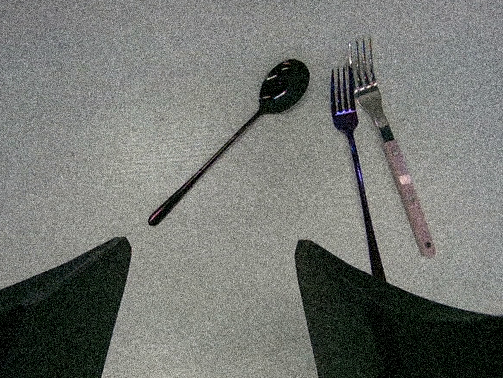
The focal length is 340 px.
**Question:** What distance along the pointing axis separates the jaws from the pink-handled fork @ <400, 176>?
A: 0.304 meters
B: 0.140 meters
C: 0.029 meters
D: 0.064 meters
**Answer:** B

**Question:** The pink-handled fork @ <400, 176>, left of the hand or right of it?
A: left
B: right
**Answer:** B

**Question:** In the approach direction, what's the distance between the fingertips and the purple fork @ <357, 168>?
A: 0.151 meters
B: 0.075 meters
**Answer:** A

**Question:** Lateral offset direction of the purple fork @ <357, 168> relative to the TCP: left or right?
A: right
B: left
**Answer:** A

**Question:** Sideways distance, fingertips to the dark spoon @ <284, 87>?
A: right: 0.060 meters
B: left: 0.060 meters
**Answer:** A

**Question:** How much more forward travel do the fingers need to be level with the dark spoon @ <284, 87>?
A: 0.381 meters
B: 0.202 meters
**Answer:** B

